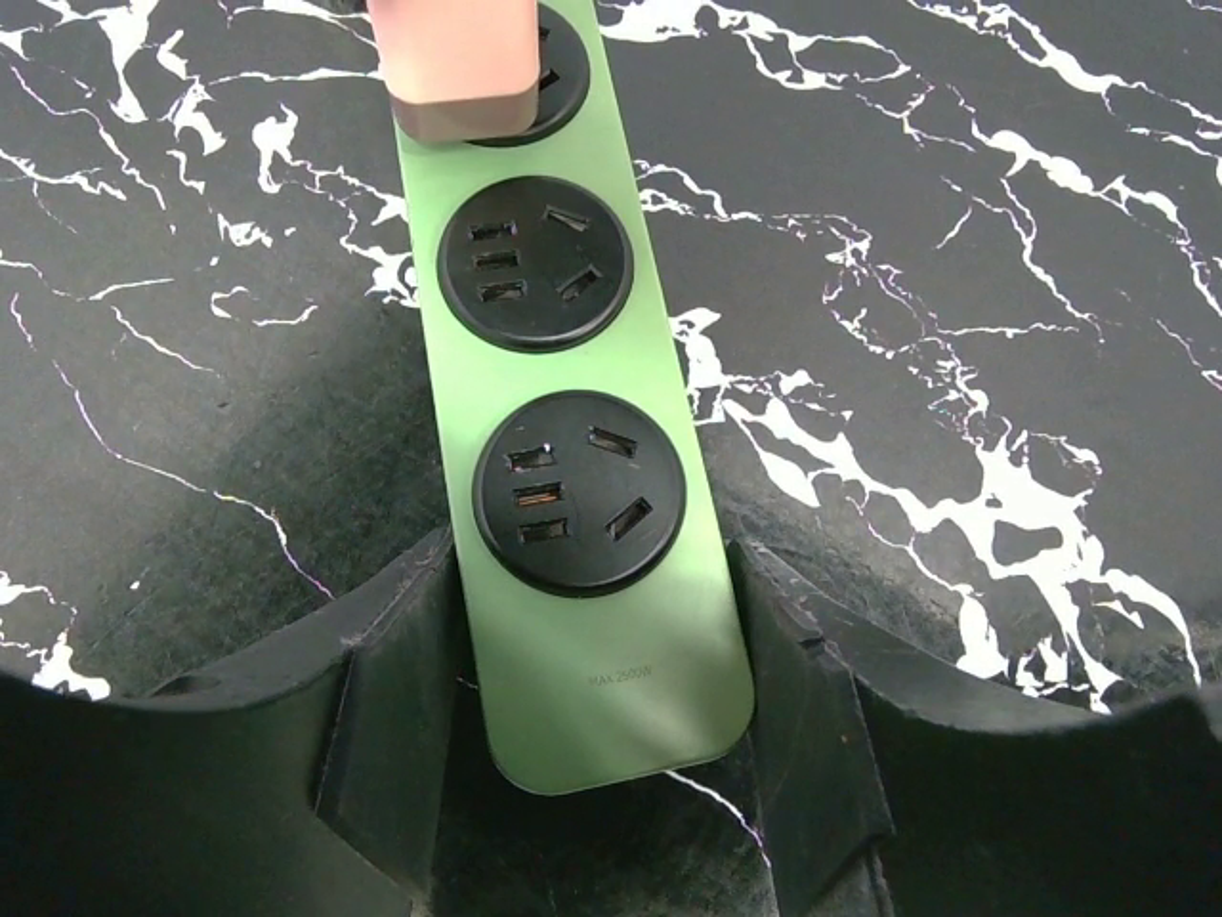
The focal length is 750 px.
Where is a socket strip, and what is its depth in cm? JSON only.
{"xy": [608, 688], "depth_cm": 12.1}
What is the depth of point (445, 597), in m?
0.123
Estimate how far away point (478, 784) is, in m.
0.143
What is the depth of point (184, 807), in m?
0.053
